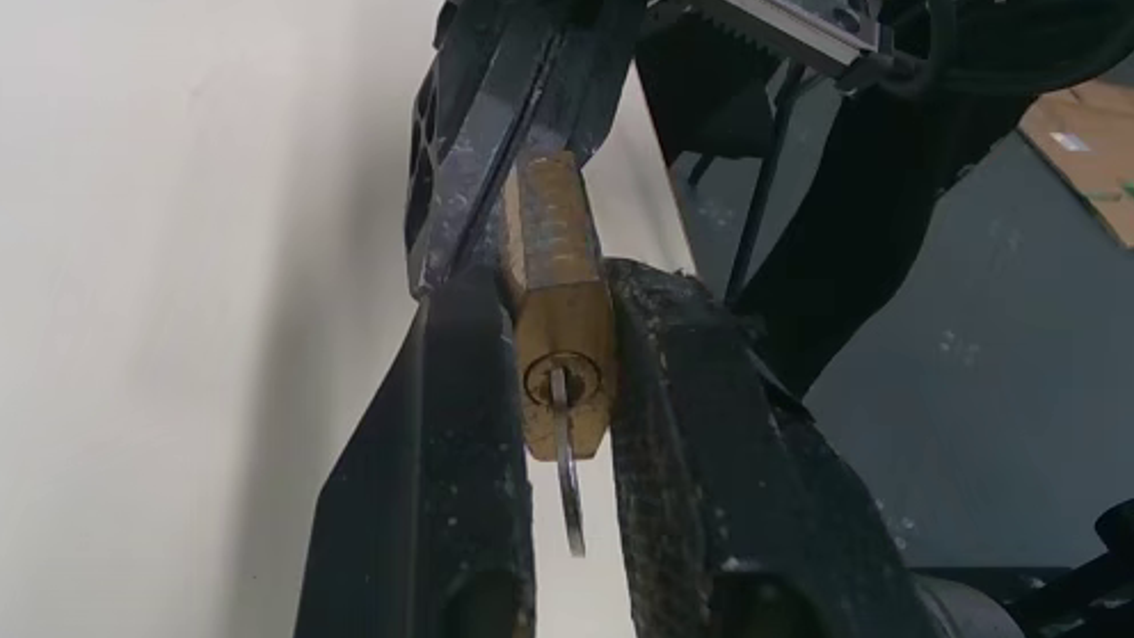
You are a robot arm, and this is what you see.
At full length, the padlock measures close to 3.6 centimetres.
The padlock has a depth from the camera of 8.3 centimetres.
